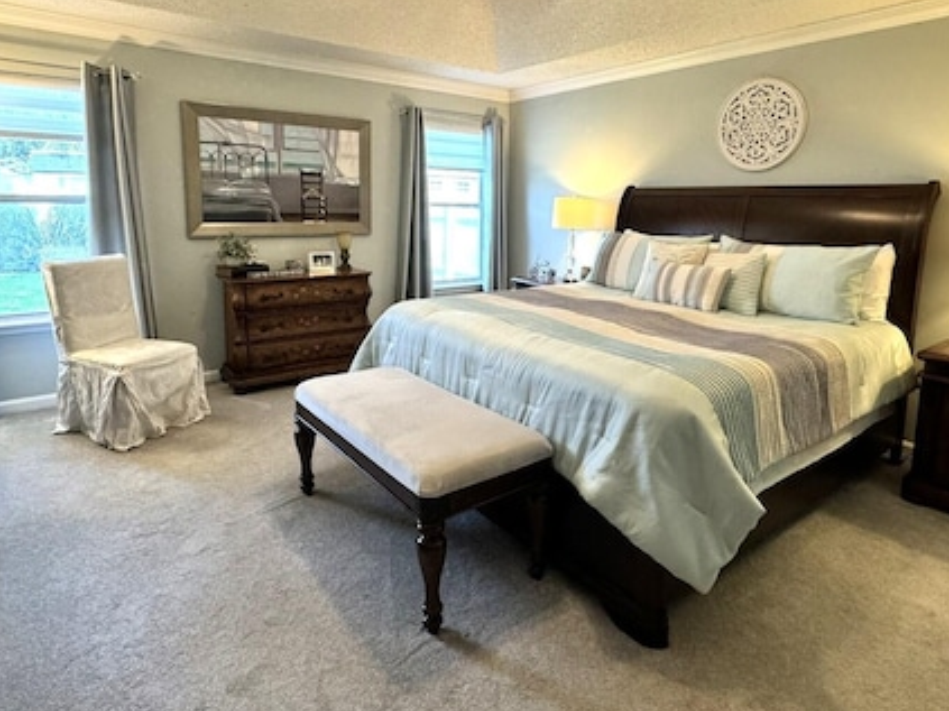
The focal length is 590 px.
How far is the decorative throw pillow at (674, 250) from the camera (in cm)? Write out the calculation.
Opposite edges: (648, 250), (708, 252)
Physical span ≈ 38.0 cm
Span in pixels = √((708 − 648)² + (252 − 250)²) = 60 px
Depth = focal length × physical span / span in pixels = 590 × 38.0 / 60 = 373.7 cm
